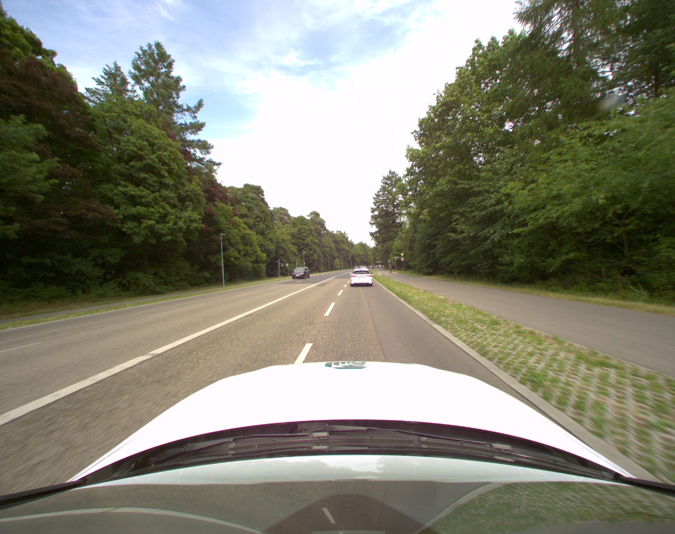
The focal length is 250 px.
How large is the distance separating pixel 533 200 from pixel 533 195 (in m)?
1.12

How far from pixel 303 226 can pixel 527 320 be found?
6494 cm

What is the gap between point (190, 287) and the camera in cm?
2426

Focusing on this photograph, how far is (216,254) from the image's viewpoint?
30670mm

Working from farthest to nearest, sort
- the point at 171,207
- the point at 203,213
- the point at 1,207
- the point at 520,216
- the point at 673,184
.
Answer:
the point at 203,213
the point at 171,207
the point at 520,216
the point at 1,207
the point at 673,184

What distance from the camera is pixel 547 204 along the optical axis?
37.1 ft

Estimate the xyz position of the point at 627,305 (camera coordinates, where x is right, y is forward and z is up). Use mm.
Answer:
(8315, 7366, -1149)

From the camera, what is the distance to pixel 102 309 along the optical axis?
37.3 feet

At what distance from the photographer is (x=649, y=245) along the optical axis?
9547mm

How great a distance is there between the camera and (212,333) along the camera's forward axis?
605 centimetres

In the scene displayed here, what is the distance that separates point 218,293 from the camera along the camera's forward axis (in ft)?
56.4

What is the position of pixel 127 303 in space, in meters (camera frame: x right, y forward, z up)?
(-11.92, 14.00, -2.06)

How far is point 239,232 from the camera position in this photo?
3042 cm

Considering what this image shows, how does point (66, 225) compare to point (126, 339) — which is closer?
point (126, 339)

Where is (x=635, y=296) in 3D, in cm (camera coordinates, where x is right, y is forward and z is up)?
(990, 852, -103)

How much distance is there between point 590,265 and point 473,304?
22.1 feet

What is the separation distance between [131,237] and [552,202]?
2665 cm

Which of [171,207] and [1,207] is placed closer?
[1,207]

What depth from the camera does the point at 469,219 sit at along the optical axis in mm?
19784

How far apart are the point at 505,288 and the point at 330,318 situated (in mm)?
10747

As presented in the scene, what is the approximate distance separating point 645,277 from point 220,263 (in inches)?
1141

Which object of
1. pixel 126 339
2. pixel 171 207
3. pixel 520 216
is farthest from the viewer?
pixel 171 207

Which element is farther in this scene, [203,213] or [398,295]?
[203,213]
